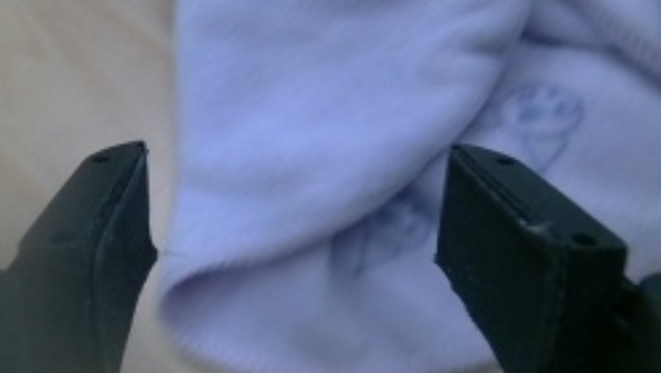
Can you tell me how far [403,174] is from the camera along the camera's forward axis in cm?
15.3

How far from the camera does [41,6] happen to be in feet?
0.725

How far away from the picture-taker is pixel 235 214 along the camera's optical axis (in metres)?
0.149

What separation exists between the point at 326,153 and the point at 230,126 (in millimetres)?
29

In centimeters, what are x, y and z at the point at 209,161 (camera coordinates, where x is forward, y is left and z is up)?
(15.6, 3.3, 0.7)

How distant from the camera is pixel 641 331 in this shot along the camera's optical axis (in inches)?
2.77

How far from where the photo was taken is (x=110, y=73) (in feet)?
0.660

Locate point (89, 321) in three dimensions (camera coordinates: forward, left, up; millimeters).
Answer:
(69, 30, -17)

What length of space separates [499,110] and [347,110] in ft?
0.157

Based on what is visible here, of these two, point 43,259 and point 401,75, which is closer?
point 43,259

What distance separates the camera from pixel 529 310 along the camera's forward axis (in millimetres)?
79

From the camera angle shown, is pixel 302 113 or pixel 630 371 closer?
pixel 630 371

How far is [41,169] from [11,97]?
0.124 ft

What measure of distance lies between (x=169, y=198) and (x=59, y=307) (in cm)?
10.9

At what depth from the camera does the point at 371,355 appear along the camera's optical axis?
15.0 cm

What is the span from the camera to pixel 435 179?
0.163m

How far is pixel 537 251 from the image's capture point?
0.250 feet

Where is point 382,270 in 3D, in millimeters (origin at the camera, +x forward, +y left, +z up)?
(156, -13, -22)

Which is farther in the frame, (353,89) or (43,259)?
(353,89)

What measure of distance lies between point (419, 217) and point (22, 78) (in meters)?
0.153

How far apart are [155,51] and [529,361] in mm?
170
